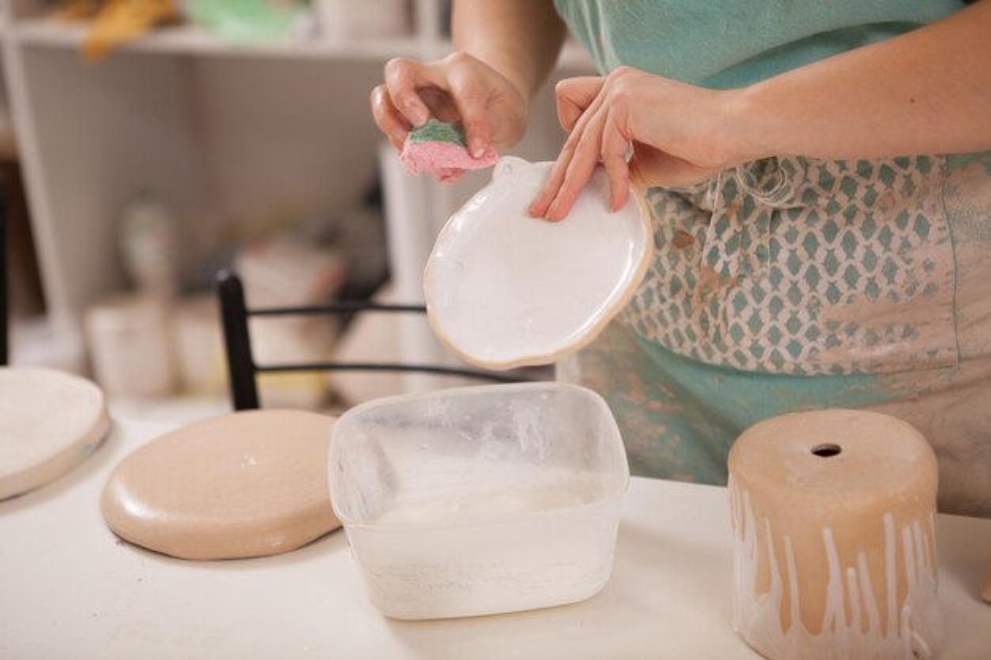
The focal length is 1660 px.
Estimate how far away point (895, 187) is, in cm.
110.3
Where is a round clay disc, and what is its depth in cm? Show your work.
Location: (225, 486)
Endpoints: (102, 508), (323, 470)
Size in the image = sqrt((323 - 102)^2 + (508 - 470)^2) = 224 px
True size: about 15.5 cm
Distance = focal length * true size / size in the image = 1660 * 15.5 / 224 = 114.9 cm
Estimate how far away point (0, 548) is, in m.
1.137
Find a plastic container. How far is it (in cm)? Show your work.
Location: (478, 497)
Endpoints: (336, 507), (627, 485)
Size in the image = sqrt((627 - 336)^2 + (507 - 485)^2) = 292 px
True size: about 19.9 cm
Distance = focal length * true size / size in the image = 1660 * 19.9 / 292 = 113.1 cm
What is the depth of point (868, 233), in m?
1.115
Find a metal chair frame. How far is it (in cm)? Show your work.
Location: (249, 366)
Endpoints: (224, 334), (531, 379)
Size in the image = sqrt((531 - 224)^2 + (379 - 334)^2) = 310 px
True size: about 25.3 cm
Distance = focal length * true size / size in the image = 1660 * 25.3 / 310 = 135.5 cm
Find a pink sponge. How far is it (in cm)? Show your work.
Location: (442, 152)
Endpoints: (402, 146), (496, 160)
Size in the image = sqrt((496 - 402)^2 + (160 - 146)^2) = 95 px
True size: about 6.3 cm
Distance = focal length * true size / size in the image = 1660 * 6.3 / 95 = 110.1 cm
